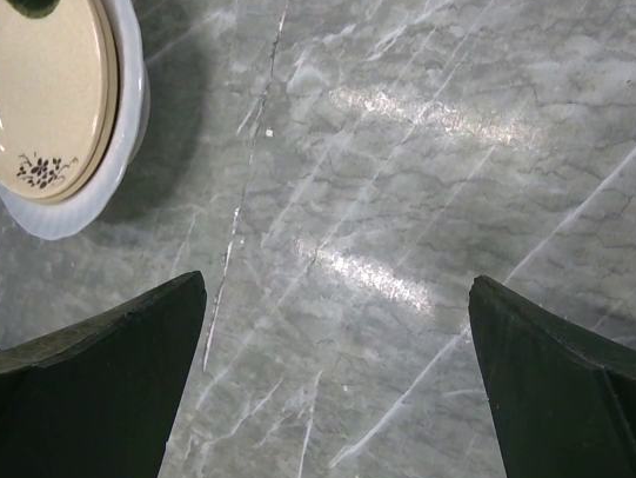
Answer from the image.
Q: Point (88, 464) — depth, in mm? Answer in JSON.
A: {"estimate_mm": 90}
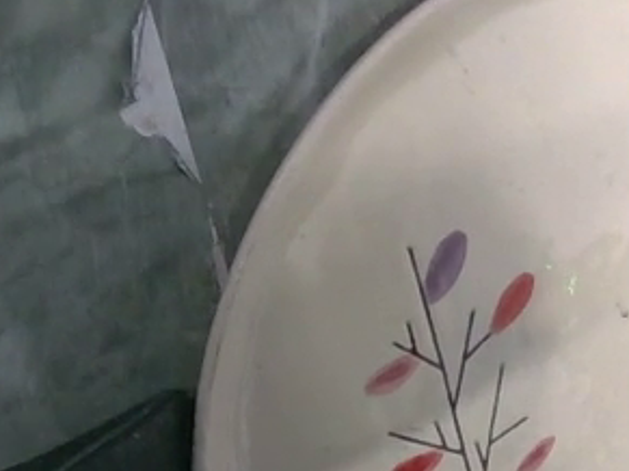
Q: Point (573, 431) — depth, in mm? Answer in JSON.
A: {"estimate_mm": 191}
